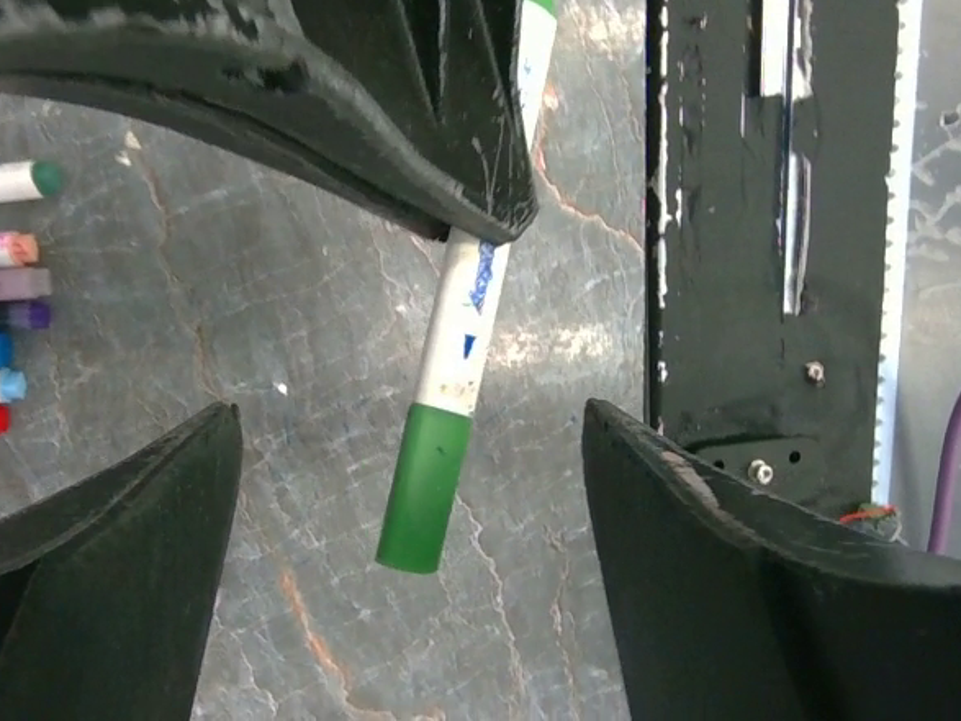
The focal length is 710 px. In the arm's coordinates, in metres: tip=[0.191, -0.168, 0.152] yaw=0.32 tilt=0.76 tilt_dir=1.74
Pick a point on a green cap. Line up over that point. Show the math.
Green cap: pixel (434, 446)
Going straight down, the gripper lands at: (409, 418)
Gap right in the picture ≈ 0.002 m
Gap up in the picture ≈ -0.001 m
Picture right, in the arm's axes = (cos(yaw), sin(yaw)) = (cos(0.32), sin(0.32)) = (0.949, 0.315)
Picture up, in the arm's axes = (-sin(yaw), cos(yaw)) = (-0.315, 0.949)
Move = gap right × picture right + gap up × picture up = 0.002 × (0.949, 0.315) + (-0.001) × (-0.315, 0.949) = (0.002, 0.000) m
Target = tip + move = (0.191, -0.168) + (0.002, 0.000) = (0.193, -0.168) m
Distance to move = √(0.002² + 0.000²) = 0.002 m
Lined up before the move (within 0.02 m)? 0.002 < 0.02, so yes
